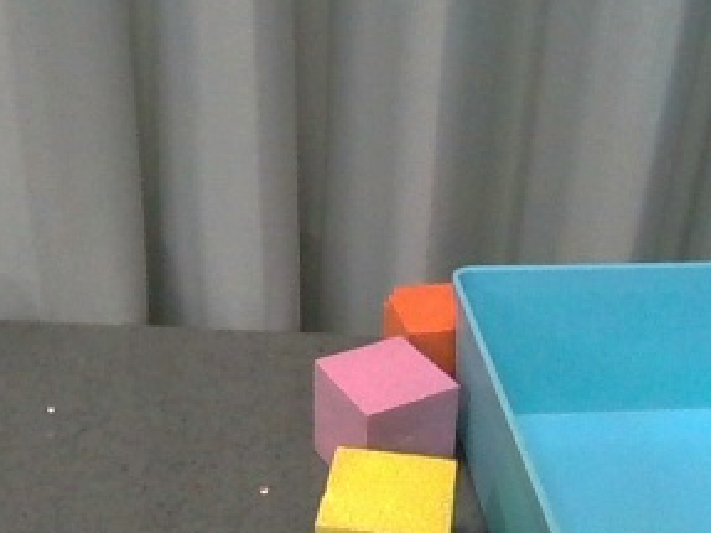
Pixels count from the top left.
sensor-to-pixel column 402, row 343 distance: 58 cm
pixel column 115, row 23 observed depth: 63 cm
pixel column 385, row 85 camera distance: 67 cm
lens-to-pixel column 523, row 321 distance: 59 cm
pixel column 30, row 226 camera range: 68 cm
range pixel column 355, row 219 to pixel column 523, row 321: 17 cm
pixel column 583, row 80 camera depth: 67 cm
direct distance pixel column 402, row 343–pixel column 583, row 80: 23 cm
